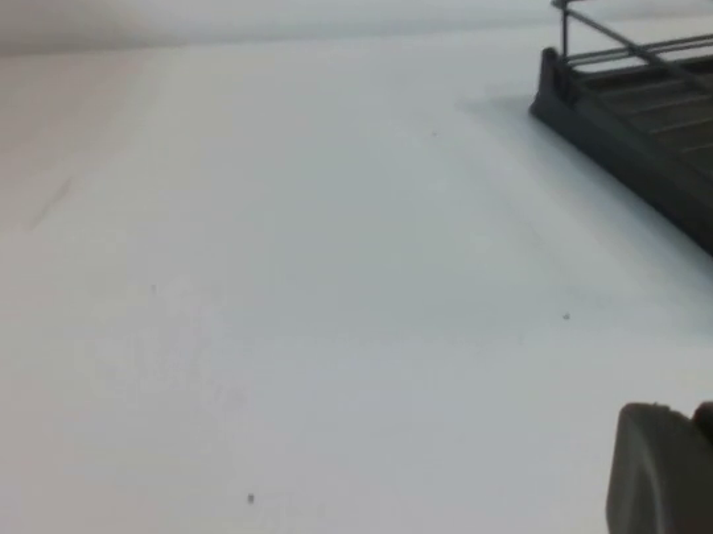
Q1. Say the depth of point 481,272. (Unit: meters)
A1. 0.428 m

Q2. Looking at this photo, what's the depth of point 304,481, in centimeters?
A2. 31.5 cm

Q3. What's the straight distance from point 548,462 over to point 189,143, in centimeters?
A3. 38.3 cm

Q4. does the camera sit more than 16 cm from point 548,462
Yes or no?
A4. Yes

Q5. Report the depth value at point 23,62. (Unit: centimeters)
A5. 77.8 cm

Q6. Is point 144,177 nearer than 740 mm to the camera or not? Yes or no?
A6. Yes

